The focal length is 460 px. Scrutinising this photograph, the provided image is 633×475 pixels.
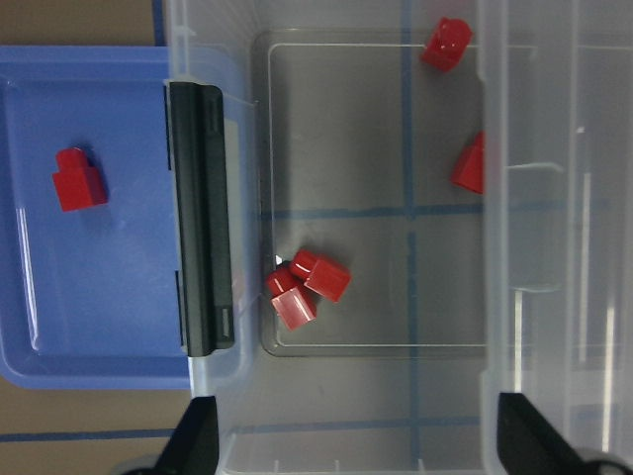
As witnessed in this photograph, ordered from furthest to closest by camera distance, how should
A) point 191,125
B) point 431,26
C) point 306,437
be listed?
point 306,437
point 431,26
point 191,125

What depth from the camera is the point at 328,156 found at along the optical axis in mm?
459

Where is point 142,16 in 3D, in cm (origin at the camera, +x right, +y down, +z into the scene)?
(-16.9, -21.4, 43.9)

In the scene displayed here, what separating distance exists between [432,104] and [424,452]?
1.220ft

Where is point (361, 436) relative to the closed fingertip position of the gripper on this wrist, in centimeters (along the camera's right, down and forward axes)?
(3.4, 15.9, 34.3)

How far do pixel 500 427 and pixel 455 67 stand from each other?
38.5 cm

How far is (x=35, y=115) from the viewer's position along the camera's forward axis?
1.487ft

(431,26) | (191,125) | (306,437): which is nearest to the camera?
(191,125)

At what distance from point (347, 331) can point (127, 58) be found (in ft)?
1.115

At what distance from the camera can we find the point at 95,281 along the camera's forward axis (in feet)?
1.575

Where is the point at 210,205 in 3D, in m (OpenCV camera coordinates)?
(-0.072, -0.022, 0.302)

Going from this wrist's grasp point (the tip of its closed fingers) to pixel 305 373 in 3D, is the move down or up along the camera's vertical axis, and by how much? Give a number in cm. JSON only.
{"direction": "down", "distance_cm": 8.7}

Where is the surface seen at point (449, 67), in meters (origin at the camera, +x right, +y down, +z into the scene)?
(0.120, -0.158, 0.424)

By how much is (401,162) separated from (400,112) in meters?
0.049

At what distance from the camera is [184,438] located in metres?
0.119

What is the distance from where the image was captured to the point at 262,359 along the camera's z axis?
48.7 centimetres

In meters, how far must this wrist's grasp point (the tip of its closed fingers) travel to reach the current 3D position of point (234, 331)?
0.186

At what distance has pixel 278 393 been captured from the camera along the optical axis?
49.6cm

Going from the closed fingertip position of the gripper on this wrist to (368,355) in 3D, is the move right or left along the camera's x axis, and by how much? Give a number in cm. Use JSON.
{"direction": "right", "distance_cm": 4.0}

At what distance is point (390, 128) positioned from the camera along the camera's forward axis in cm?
45.5

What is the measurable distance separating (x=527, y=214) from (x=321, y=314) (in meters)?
0.235

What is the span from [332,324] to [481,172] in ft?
0.699

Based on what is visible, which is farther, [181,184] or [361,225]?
[361,225]

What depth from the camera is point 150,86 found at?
0.449 meters

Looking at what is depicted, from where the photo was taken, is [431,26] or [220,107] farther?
[431,26]

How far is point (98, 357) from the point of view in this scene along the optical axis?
491 mm

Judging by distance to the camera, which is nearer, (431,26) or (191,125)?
(191,125)
